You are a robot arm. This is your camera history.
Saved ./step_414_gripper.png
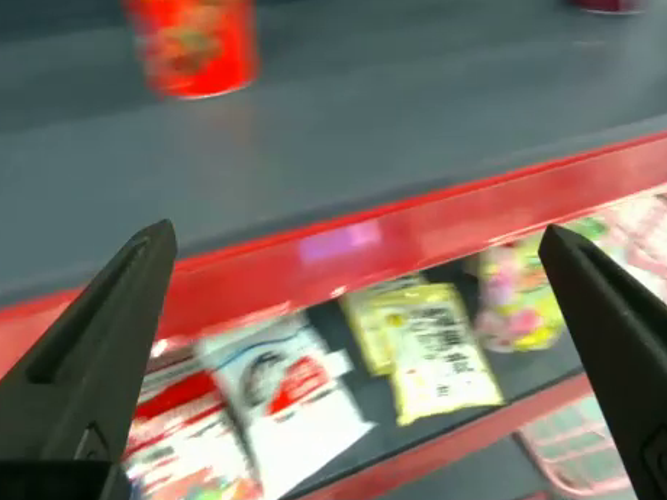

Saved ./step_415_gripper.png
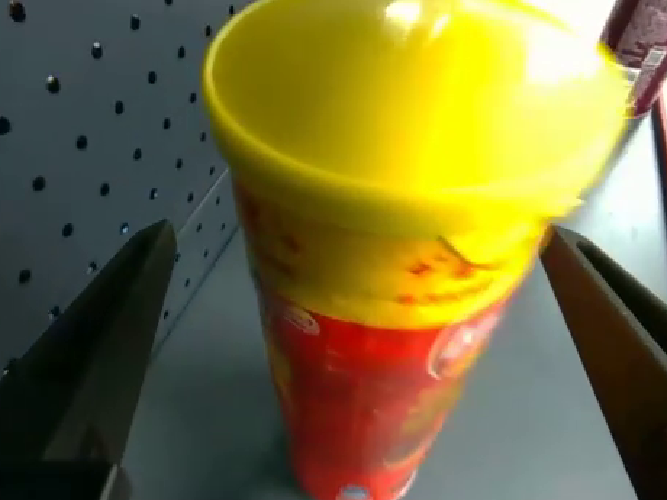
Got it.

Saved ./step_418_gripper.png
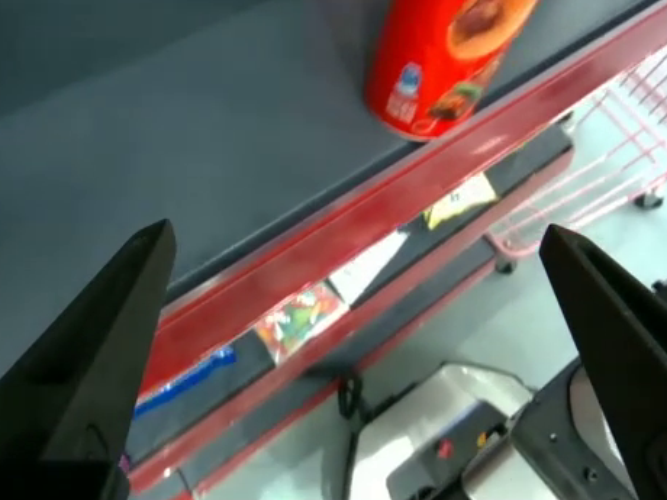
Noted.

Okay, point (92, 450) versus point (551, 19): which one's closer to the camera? Point (92, 450).
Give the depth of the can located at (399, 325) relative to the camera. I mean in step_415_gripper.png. 0.099 metres.
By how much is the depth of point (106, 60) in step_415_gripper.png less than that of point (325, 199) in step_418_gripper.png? 0.063 metres.
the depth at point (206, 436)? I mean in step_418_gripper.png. 0.608 metres.
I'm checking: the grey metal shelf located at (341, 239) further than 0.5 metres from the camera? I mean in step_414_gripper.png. No.
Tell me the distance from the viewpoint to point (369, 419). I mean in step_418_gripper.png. 0.922 metres.
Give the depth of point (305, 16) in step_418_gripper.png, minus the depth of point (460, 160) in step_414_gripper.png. 0.045 metres.
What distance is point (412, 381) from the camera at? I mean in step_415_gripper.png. 0.119 metres.
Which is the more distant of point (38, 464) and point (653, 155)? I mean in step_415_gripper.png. Point (653, 155).
